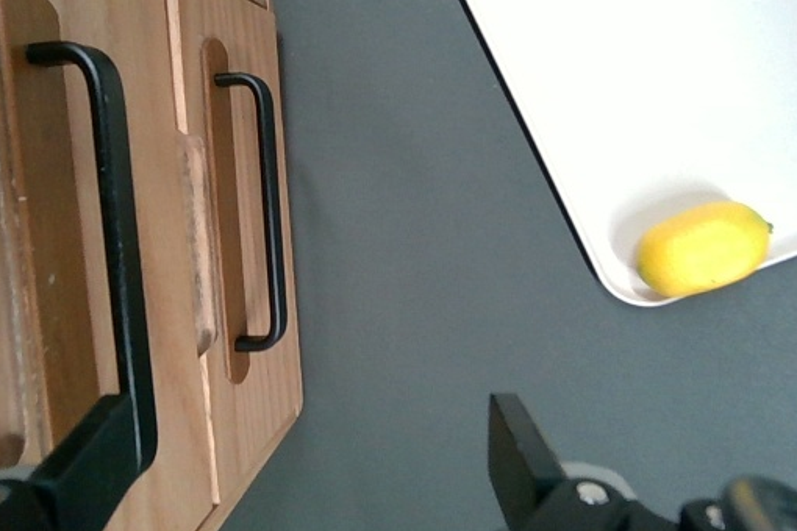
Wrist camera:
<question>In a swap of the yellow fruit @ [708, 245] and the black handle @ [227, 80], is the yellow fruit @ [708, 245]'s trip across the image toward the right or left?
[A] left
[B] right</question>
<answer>A</answer>
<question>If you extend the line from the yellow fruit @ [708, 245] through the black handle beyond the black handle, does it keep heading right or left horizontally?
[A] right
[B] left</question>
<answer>B</answer>
